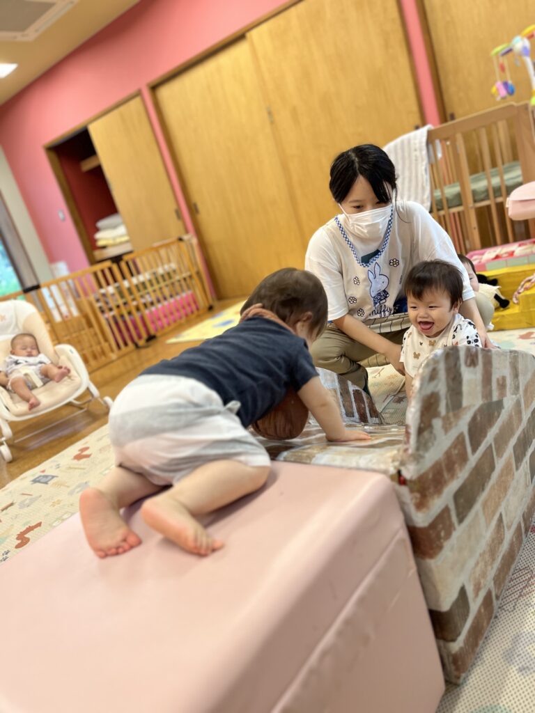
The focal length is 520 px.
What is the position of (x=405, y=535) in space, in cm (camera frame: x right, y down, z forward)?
(21, 27, 78)

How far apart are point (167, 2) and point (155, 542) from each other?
5.05m

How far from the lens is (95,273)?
4.94m

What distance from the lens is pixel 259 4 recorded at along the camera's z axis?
13.4 feet

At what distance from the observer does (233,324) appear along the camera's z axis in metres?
4.21

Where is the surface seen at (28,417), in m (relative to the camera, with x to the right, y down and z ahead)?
(-1.30, 0.33, 2.82)

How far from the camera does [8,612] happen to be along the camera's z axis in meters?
0.80

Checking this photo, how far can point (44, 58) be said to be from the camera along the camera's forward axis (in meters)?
5.24

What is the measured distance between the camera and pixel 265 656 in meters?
0.57

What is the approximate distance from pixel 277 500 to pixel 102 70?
18.3 feet

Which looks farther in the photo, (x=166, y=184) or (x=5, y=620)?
(x=166, y=184)

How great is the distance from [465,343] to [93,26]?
5.04 metres

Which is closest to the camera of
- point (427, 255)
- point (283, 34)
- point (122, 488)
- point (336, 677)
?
point (336, 677)

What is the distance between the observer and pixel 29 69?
5.41 metres

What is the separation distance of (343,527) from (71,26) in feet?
17.9

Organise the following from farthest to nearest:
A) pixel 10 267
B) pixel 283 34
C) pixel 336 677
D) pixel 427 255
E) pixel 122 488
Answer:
pixel 10 267
pixel 283 34
pixel 427 255
pixel 122 488
pixel 336 677

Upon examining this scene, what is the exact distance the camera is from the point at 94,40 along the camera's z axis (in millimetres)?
5082

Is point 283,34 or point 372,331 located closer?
point 372,331

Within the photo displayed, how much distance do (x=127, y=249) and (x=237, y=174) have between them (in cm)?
200

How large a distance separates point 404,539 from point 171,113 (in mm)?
5110

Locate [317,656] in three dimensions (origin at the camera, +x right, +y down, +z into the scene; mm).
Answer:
(61, 365, 633)

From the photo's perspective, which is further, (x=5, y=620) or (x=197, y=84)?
(x=197, y=84)

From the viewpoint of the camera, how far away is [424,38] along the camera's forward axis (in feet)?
11.5
